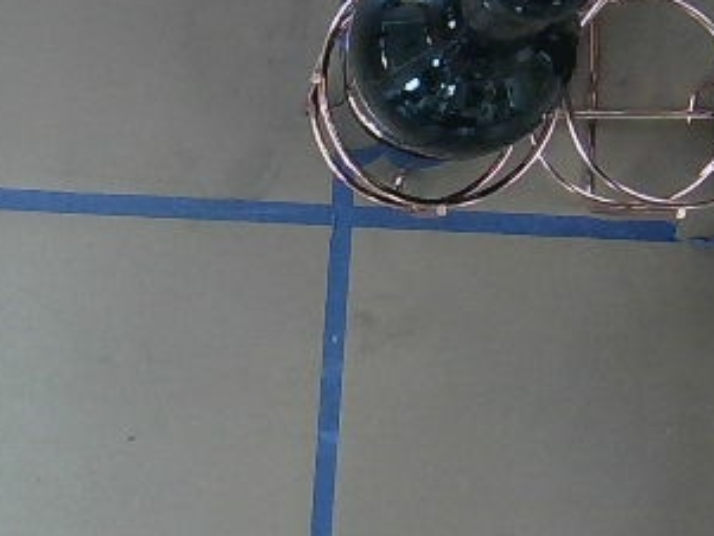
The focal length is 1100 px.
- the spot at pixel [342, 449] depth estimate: 51 cm
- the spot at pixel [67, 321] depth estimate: 50 cm
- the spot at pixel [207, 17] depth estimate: 50 cm
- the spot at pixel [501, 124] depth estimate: 34 cm
